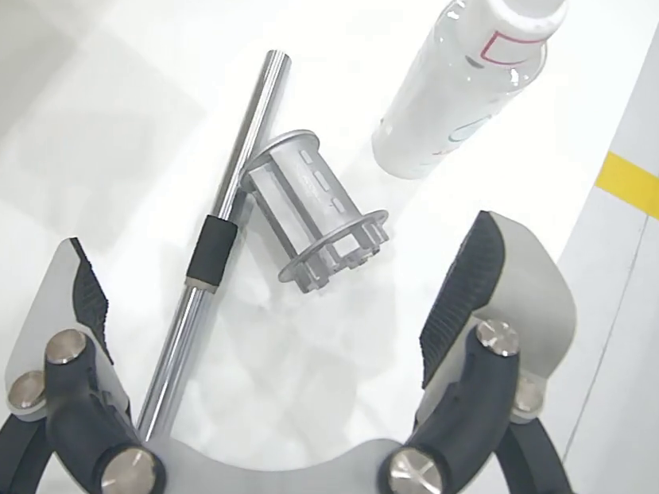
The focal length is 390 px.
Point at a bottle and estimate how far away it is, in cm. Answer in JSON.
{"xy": [482, 50], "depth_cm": 11.3}
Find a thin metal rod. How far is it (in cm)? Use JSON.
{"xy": [161, 402], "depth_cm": 19.2}
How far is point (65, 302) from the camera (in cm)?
8.8
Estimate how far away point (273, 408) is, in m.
0.19
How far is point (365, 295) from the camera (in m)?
0.20
